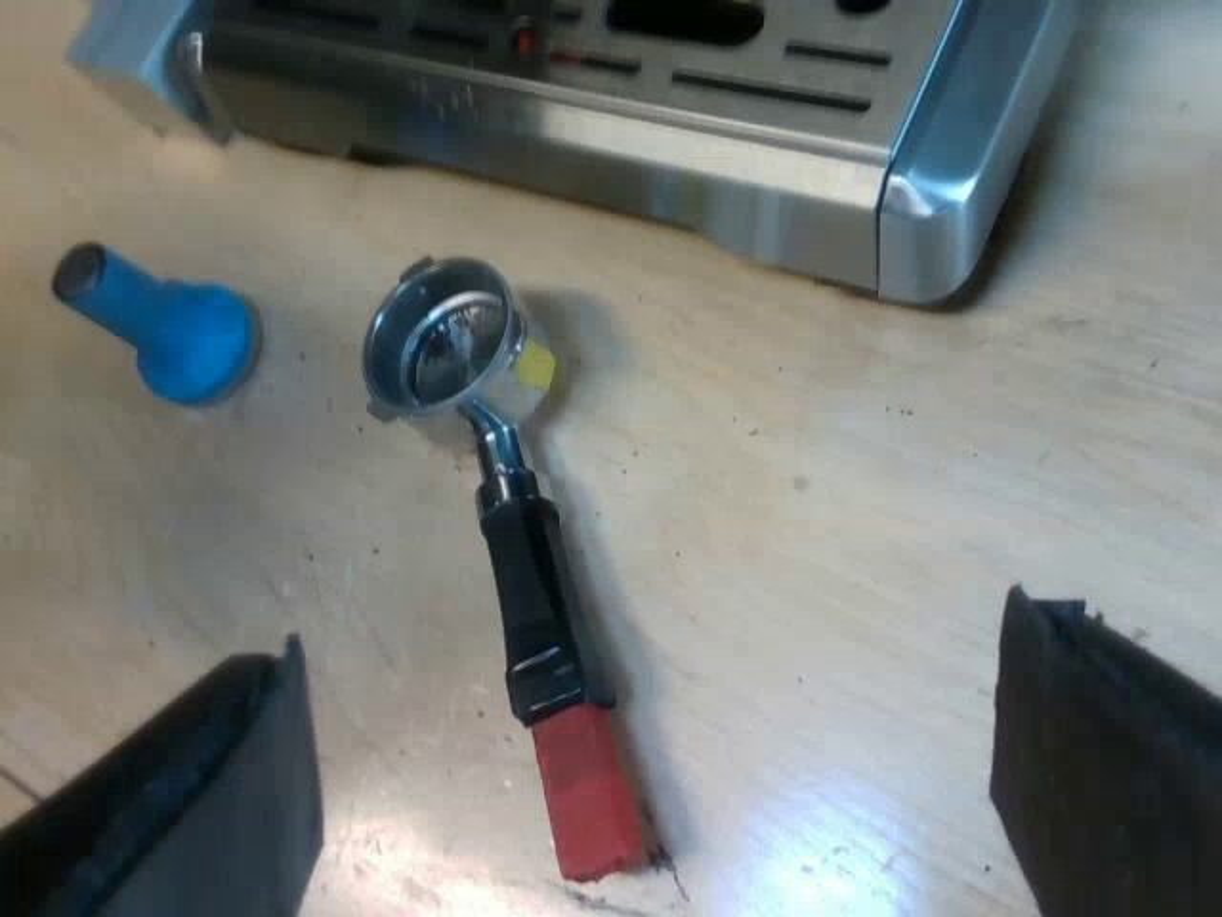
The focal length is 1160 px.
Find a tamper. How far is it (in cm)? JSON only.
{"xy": [182, 335], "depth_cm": 44.4}
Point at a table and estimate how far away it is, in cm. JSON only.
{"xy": [821, 497], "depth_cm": 36.6}
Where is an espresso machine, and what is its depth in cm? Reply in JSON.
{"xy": [631, 163], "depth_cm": 37.3}
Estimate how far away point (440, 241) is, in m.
0.456
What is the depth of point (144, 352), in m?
0.448
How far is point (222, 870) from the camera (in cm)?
8.6
